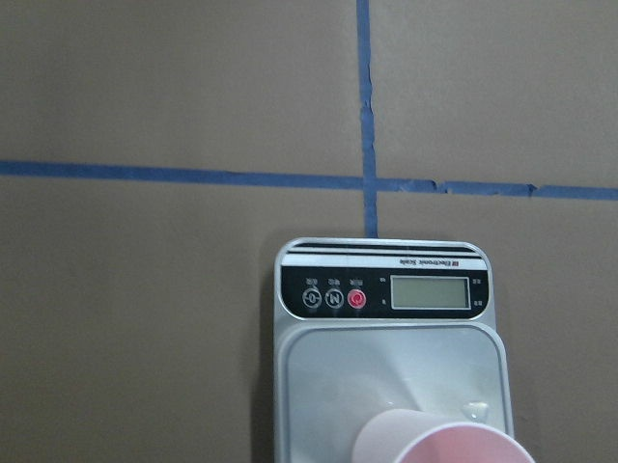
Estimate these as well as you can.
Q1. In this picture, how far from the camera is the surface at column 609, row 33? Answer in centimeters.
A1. Roughly 37.8 cm.

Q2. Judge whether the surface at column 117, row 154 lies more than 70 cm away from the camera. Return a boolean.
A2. false

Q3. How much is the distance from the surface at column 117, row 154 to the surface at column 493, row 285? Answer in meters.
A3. About 0.282 m.

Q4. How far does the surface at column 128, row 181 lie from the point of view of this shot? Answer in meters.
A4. Estimated at 0.305 m.

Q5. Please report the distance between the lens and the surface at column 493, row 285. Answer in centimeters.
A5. Depth: 32.9 cm.

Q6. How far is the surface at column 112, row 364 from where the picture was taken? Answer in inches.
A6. It's 11.2 in away.

